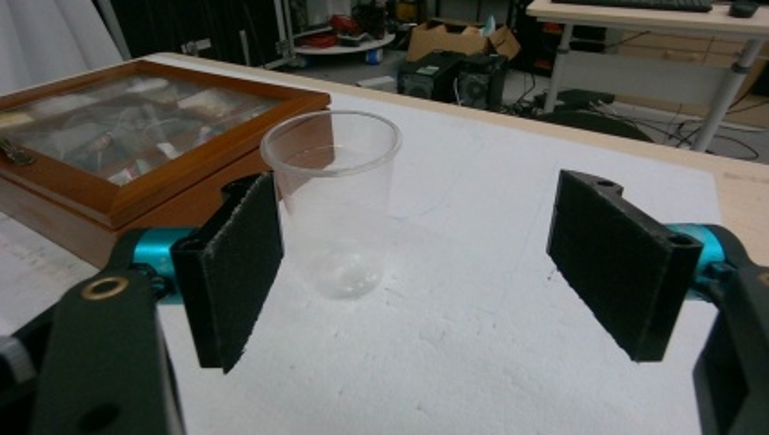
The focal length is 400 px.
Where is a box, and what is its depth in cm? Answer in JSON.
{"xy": [450, 35], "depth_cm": 242.1}
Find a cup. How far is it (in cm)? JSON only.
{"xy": [329, 149], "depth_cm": 23.1}
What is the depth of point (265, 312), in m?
0.23
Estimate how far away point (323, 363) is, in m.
0.20
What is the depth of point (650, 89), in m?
1.54
